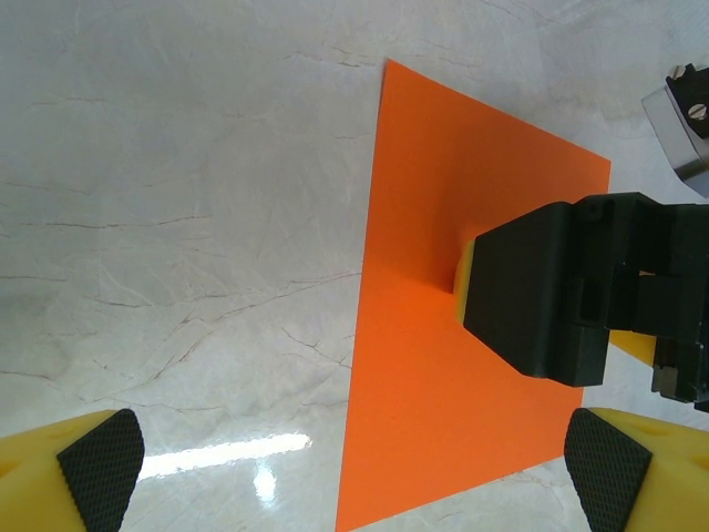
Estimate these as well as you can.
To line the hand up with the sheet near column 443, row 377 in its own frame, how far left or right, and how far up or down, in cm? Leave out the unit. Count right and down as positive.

[4.6, 6.8]

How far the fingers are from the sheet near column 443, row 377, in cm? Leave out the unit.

12.7

